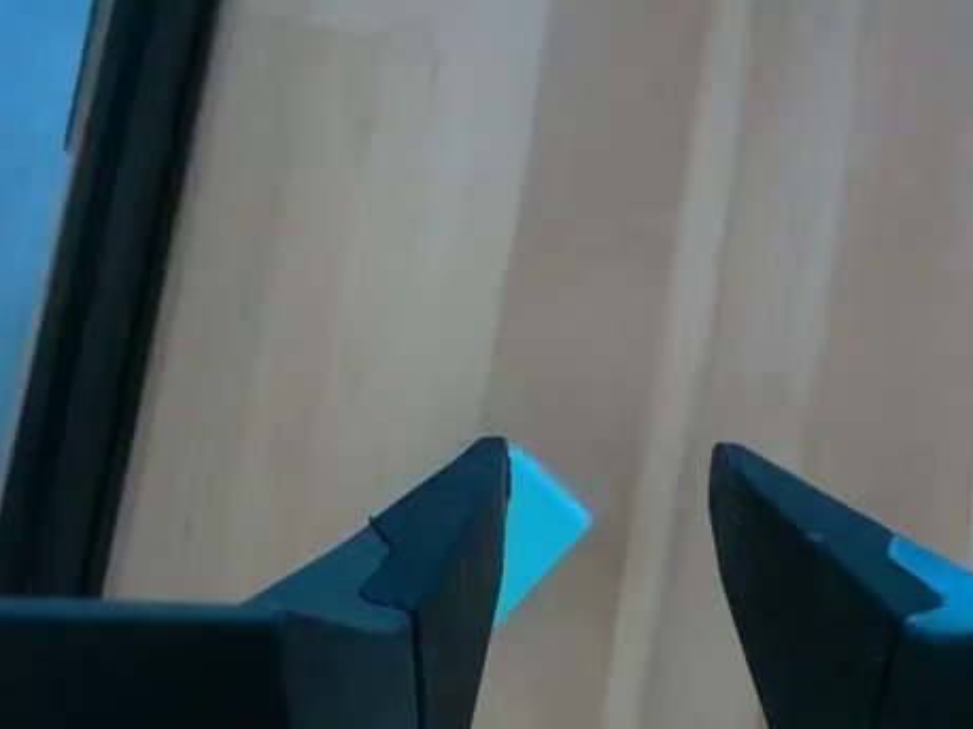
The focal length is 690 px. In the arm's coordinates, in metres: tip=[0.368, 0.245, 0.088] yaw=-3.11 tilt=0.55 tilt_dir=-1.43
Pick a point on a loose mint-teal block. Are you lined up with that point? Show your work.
Loose mint-teal block: pixel (542, 521)
Going straight down, the gripper lands at: (606, 482)
Offset right in the picture ≈ -0.017 m
Offset up in the picture ≈ -0.010 m
Picture right, in the arm's axes = (cos(yaw), sin(yaw)) = (cos(-3.11), sin(-3.11)) = (-1.000, -0.032)
Picture up, in the arm's axes = (-sin(yaw), cos(yaw)) = (0.032, -1.000)
Move = offset right × picture right + offset up × picture up = -0.017 × (-1.000, -0.032) + (-0.010) × (0.032, -1.000) = (0.017, 0.011) m
Target = tip + move = (0.368, 0.245) + (0.017, 0.011) = (0.385, 0.256) m
Distance to move = √(0.017² + 0.011²) = 0.02025 m
Lined up (within 0.02 m)? 0.02025 ≥ 0.02, so no
